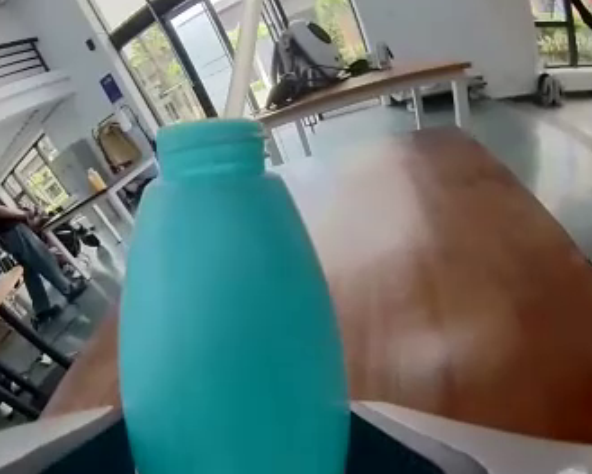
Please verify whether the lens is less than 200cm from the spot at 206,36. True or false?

false

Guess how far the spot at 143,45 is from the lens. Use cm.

roughly 334.7cm

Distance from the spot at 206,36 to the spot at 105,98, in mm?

roughly 1872mm

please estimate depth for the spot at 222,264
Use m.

roughly 0.073m

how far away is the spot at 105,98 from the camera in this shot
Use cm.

roughly 353.4cm

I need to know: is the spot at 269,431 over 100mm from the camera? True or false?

false

